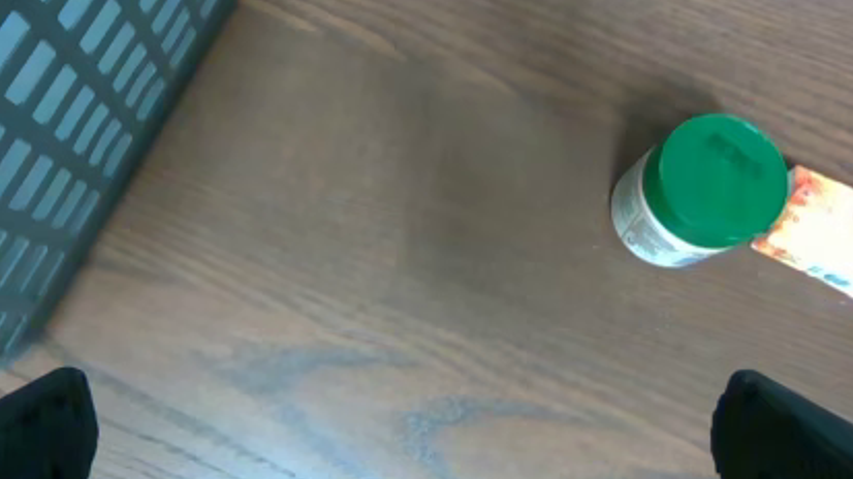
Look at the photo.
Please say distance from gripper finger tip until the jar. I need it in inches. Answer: Around 11.0 inches.
